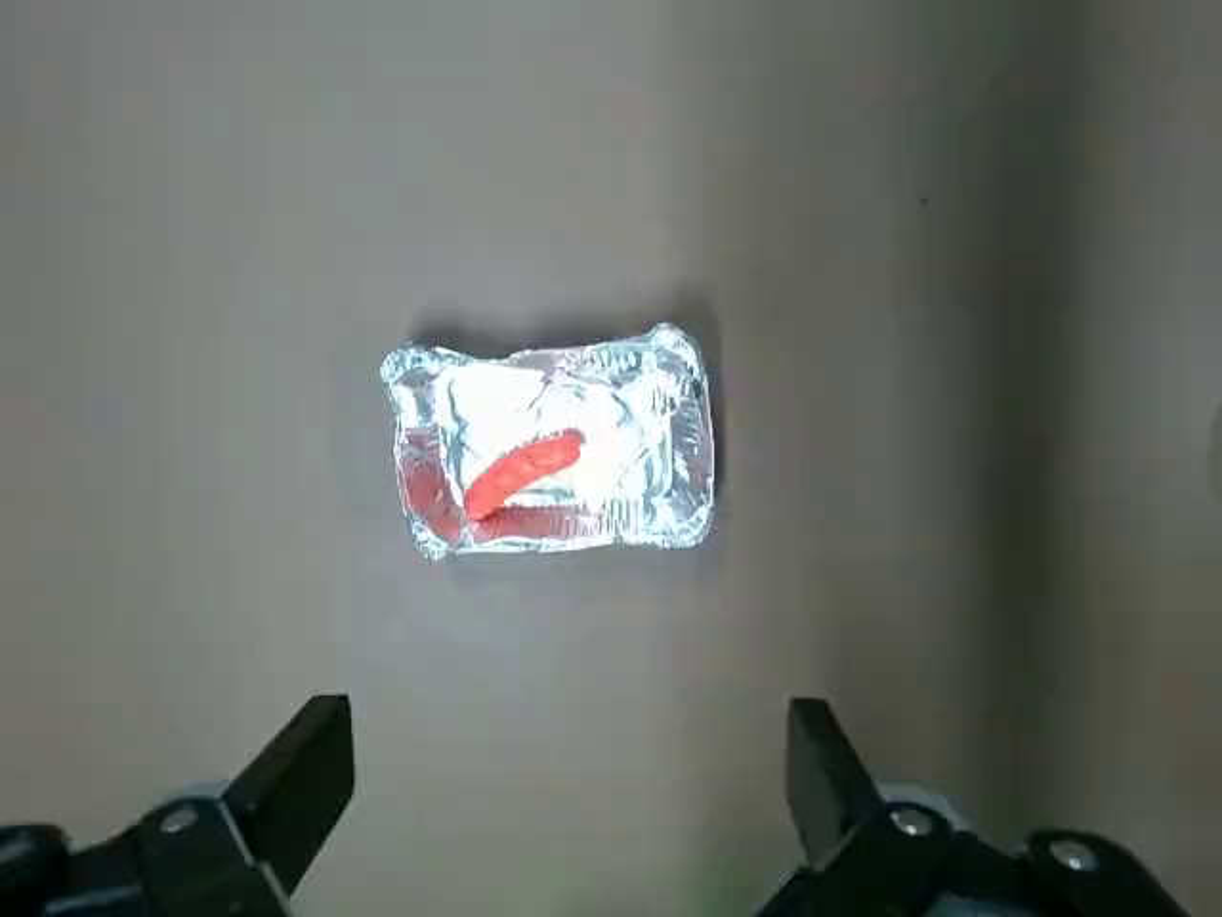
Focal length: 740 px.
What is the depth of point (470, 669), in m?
0.60
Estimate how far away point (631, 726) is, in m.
0.61
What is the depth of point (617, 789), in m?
0.62
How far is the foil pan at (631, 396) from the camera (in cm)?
53.6
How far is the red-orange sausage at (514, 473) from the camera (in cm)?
55.9
